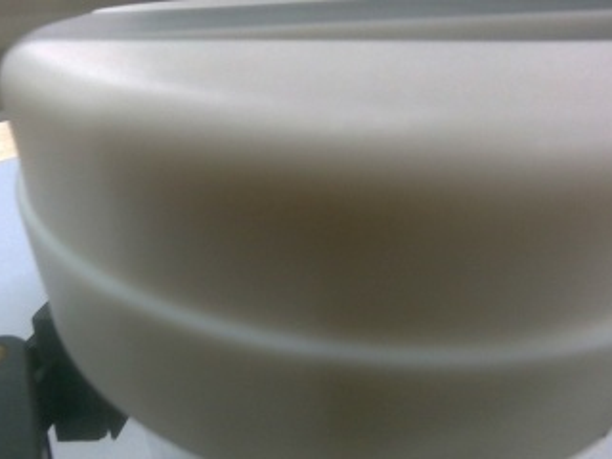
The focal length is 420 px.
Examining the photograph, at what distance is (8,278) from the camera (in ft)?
0.523

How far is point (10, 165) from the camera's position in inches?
8.72

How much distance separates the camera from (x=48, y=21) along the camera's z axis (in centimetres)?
110.9

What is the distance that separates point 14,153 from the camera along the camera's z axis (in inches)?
10.73
